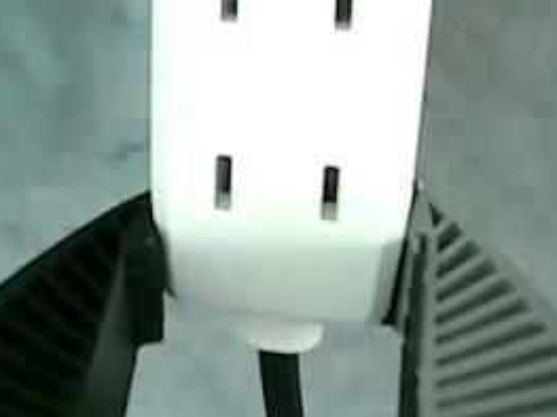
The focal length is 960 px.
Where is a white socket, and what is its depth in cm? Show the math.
Pixel: (293, 87)
Opposite edges: (150, 99), (421, 113)
Size in the image = sqrt((421 - 150)^2 + (113 - 99)^2) = 271 px
Physical size ≈ 3.4 cm
Distance = focal length * physical size / size in the image = 960 * 3.4 / 271 = 12.0 cm
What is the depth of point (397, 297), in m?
0.12
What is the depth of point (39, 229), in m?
0.18
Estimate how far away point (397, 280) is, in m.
0.12
